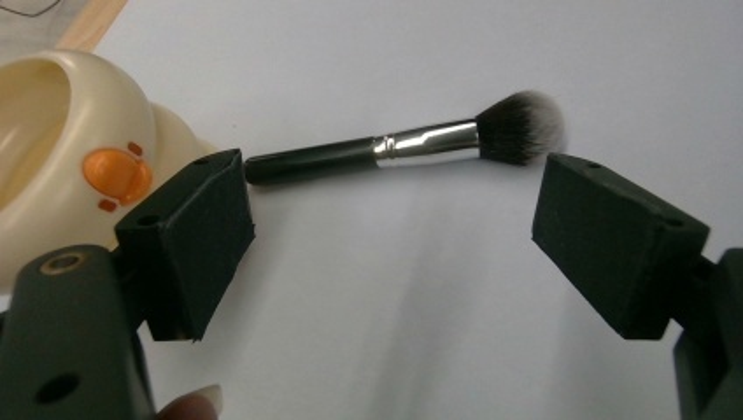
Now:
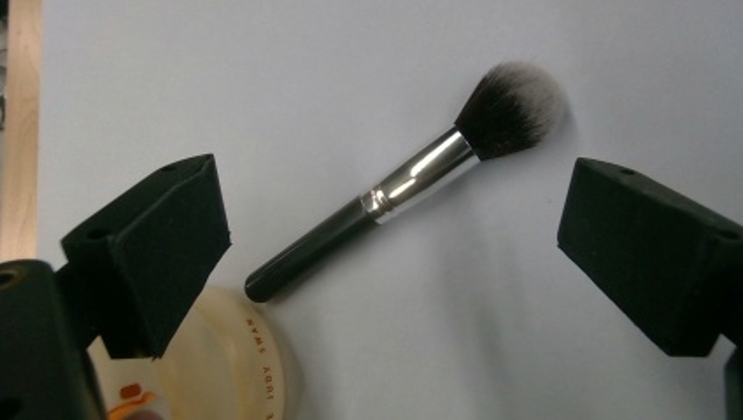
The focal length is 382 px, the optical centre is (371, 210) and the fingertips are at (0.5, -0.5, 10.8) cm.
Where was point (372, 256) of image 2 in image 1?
[358, 190]
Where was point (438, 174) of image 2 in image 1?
[443, 148]
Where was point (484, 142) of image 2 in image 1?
[490, 137]
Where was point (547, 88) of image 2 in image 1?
[555, 119]
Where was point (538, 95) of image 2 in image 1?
[546, 120]
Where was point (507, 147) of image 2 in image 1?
[504, 151]
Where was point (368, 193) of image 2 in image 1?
[382, 137]
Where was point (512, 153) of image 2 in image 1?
[506, 163]
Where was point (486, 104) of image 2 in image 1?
[506, 109]
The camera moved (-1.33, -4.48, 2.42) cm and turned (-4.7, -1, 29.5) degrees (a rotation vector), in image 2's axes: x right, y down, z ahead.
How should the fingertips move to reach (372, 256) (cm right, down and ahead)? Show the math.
Same point in image 1: (358, 190)
Lens distortion: small
With the camera's turn undone = (358, 190) rotated by (4.7, 1, -29.5) degrees = (348, 167)
Parallax in y = 167 - 256 = -89 px
Pixels from centre = 167 - 210 = -43 px
Depth = (focal length · move down - pixels from centre · move ahead) / parallax = (382 · (-4.48) - (-43) · 2.42) / (-89) = (-1711.36 - (-104.06)) / (-89) = -1607.3 / (-89) = 18.1 cm
Right of the camera = (x - centre x) · depth / focal length = (372 - 371) · 18.1 / 382 = 0.0 cm
Down from the camera = (y - centre y) · depth / focal length = (256 - 210) · 18.1 / 382 = 2.2 cm
Offset = (right, down, depth) - fingertips = (0.0, 2.2, 18.1) - (0.5, -0.5, 10.8) = (-0.5, 2.7, 7.3) cm
Between the fingers? no
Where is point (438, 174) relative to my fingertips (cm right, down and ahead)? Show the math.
Same point in image 1: (443, 148)
Lens distortion: small
With the camera's turn undone = (443, 148) rotated by (4.7, 1, -29.5) degrees = (402, 86)
Parallax in y = 86 - 174 = -88 px
Pixels from centre = 86 - 210 = -124 px
Depth = (focal length · move down - pixels from centre · move ahead) / parallax = (382 · (-4.48) - (-124) · 2.42) / (-88) = (-1711.36 - (-300.08)) / (-88) = -1411.28 / (-88) = 16.0 cm
Right of the camera = (x - centre x) · depth / focal length = (438 - 371) · 16.0 / 382 = 2.8 cm
Down from the camera = (y - centre y) · depth / focal length = (174 - 210) · 16.0 / 382 = -1.5 cm
Offset = (right, down, depth) - fingertips = (2.8, -1.5, 16.0) - (0.5, -0.5, 10.8) = (2.3, -1.0, 5.2) cm
Between the fingers? no
